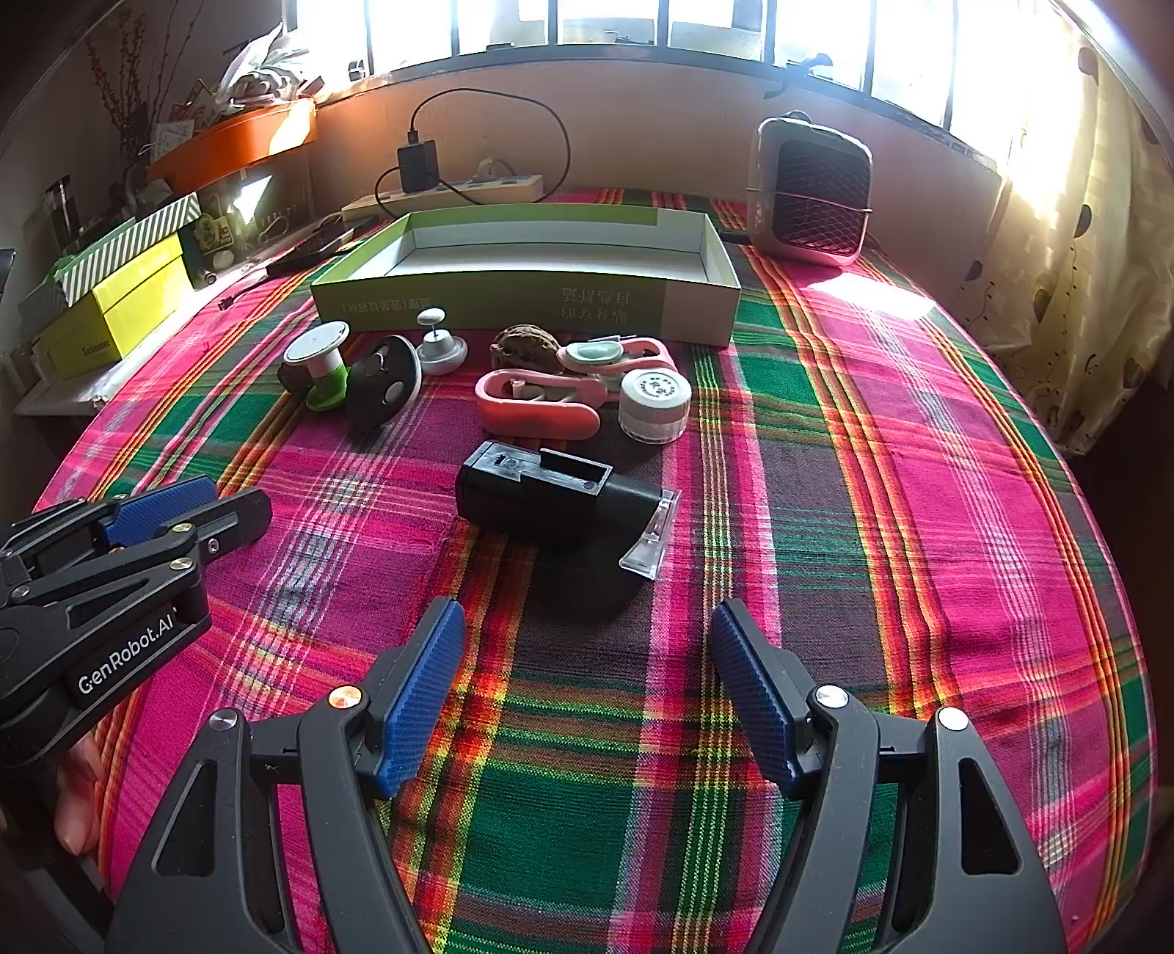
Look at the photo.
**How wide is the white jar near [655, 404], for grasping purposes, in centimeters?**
2.6 centimeters

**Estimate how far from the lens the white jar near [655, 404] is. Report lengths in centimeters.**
15.7 centimeters

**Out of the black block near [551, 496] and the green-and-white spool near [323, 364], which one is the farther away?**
The green-and-white spool

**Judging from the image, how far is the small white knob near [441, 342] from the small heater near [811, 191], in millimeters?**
321 millimeters

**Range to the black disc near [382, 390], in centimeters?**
17.0 centimeters

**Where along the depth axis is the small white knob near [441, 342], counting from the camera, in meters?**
0.187 meters

